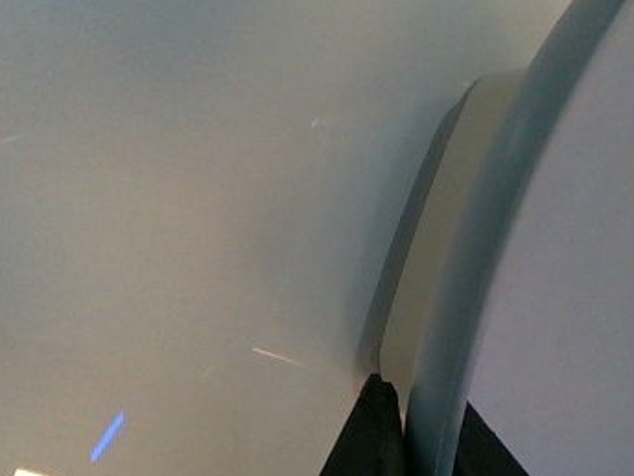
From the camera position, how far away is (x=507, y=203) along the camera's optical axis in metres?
0.084

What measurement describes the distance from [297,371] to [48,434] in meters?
0.150

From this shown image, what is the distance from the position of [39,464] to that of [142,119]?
0.192m

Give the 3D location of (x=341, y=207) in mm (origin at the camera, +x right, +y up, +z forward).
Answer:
(16, 20, 477)

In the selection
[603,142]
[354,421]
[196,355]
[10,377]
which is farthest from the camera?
[196,355]

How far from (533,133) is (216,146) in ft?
1.189

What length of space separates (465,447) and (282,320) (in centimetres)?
37.8

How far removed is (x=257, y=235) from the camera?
0.447 meters

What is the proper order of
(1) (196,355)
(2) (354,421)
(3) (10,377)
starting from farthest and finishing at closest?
1. (1) (196,355)
2. (3) (10,377)
3. (2) (354,421)

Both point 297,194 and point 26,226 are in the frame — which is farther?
point 297,194

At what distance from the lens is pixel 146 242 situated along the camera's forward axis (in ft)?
1.357

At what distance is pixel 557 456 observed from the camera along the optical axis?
12.9cm

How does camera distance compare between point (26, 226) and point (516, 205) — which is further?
point (26, 226)

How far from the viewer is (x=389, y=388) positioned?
0.290ft

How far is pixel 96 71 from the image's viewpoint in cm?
39.8

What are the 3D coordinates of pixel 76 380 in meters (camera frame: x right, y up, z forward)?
(-0.128, -0.076, 0.394)

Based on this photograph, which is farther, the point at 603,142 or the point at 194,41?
the point at 194,41

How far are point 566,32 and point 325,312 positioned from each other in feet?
1.289

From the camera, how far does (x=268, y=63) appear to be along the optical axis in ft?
1.476

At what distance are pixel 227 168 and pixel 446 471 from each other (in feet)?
1.216

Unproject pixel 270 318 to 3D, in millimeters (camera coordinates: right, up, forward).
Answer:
(-28, -49, 452)

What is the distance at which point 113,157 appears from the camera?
0.404 metres

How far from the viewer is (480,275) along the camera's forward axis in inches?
3.37
